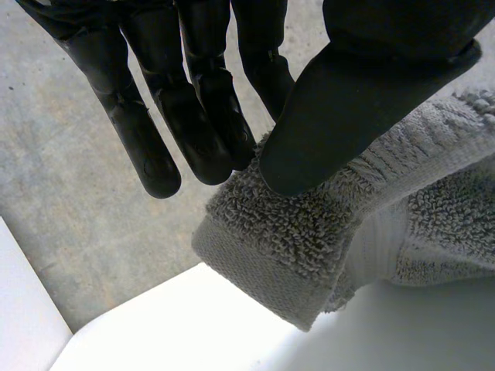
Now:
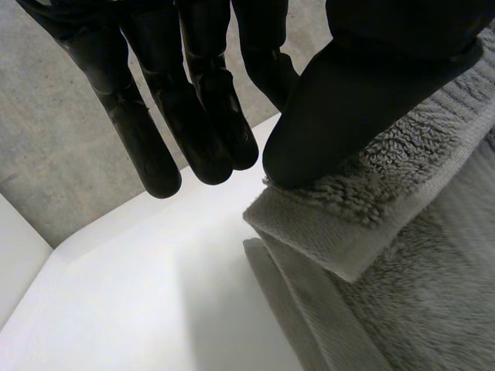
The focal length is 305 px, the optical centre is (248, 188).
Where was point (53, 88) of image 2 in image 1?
[98, 194]
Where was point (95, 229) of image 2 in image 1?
[112, 319]
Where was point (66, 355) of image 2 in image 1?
out of view
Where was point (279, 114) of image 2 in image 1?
hidden
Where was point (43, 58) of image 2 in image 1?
[95, 171]
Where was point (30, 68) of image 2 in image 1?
[83, 179]
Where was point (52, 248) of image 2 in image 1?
[73, 333]
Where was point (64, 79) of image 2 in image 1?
[107, 187]
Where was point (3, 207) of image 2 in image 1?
[39, 293]
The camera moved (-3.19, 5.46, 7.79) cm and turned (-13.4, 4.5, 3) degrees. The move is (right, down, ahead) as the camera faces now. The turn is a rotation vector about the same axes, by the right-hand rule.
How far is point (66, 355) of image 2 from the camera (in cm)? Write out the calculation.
In image 1: out of view, so can't triangulate
Depth ≈ 23.7 cm
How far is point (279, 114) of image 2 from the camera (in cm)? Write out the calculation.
In image 1: hidden, so can't triangulate
Depth ≈ 59.8 cm
